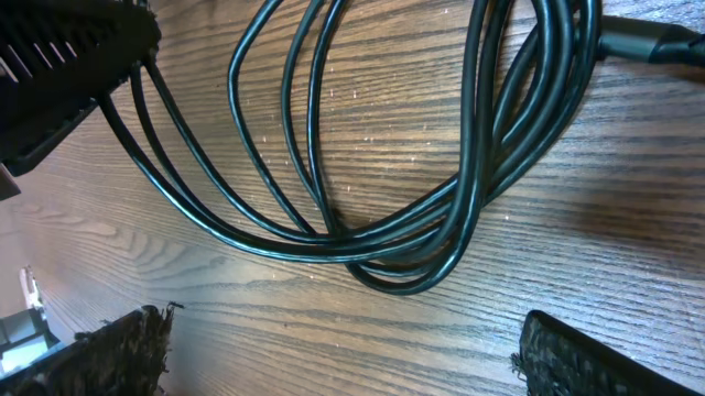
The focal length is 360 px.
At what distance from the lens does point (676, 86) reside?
9.6 centimetres

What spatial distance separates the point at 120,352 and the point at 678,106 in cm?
15.0

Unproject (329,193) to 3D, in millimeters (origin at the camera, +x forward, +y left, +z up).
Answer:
(178, 10, 2)

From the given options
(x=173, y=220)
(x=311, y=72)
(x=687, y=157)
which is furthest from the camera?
(x=173, y=220)

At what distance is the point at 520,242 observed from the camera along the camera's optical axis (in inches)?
5.08

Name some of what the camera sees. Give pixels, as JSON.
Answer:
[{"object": "looped cables", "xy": [441, 221]}]

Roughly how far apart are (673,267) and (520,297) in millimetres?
46

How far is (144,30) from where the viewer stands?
152mm

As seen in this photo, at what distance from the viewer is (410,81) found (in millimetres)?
140

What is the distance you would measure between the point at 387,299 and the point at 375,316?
0.044 ft

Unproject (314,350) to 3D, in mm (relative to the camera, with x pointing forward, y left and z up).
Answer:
(214, 21, -93)

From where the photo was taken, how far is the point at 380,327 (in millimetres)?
179

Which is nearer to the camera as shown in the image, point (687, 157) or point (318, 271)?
point (687, 157)

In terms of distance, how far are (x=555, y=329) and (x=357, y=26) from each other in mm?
129

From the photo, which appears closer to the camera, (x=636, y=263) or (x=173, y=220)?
(x=636, y=263)

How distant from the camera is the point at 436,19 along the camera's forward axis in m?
0.128

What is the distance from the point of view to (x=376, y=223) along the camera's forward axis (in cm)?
15.5

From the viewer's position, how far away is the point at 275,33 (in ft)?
0.573
